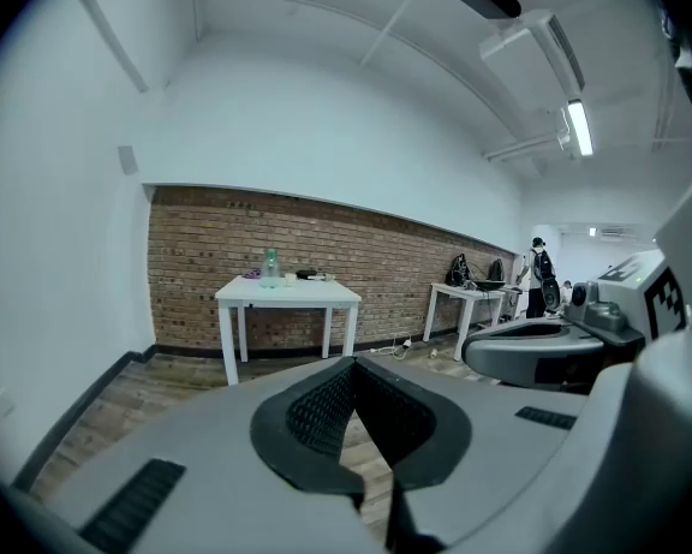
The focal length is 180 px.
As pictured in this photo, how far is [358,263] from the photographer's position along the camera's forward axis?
5.624 feet

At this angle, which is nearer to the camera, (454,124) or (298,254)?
(298,254)

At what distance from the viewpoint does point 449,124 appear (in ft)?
5.517

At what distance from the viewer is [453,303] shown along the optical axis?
2.292m

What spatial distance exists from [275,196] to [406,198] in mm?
1197

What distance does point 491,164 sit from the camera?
81.96 inches

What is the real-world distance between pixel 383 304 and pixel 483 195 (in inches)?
83.61

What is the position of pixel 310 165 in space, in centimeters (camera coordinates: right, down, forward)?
(-28.1, -87.2, 127.6)

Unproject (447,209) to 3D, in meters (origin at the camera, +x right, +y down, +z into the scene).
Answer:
(1.161, -0.768, 1.845)

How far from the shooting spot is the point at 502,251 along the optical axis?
8.764 feet

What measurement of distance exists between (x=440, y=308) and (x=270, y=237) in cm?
212.3

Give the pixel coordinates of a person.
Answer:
[538, 274]

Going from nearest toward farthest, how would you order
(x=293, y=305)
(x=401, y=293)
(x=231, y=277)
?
(x=293, y=305) < (x=231, y=277) < (x=401, y=293)

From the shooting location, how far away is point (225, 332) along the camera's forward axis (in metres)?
0.865

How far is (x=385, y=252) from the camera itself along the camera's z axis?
1.801 metres

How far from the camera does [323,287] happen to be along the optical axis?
4.046ft

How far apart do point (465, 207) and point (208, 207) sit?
2.716 m

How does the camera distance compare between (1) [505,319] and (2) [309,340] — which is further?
(1) [505,319]
